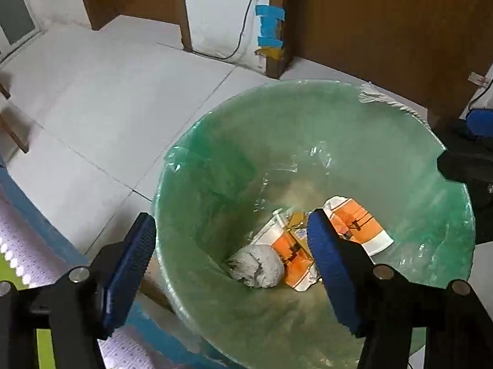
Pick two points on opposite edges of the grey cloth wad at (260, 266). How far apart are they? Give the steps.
Actual size ≈ 5.9 cm
Opposite edges: (226, 266), (284, 266)
Apparent size = 284 - 226 = 58 px
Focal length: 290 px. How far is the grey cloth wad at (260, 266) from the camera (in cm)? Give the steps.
Depth = focal length * actual size / apparent size = 290 * 5.9 / 58 = 29.5 cm
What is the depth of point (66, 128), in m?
1.210
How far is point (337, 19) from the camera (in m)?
1.149
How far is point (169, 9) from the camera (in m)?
1.610
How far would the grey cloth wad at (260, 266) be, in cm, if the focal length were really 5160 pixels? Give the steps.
Depth = focal length * actual size / apparent size = 5160 * 5.9 / 58 = 524.9 cm
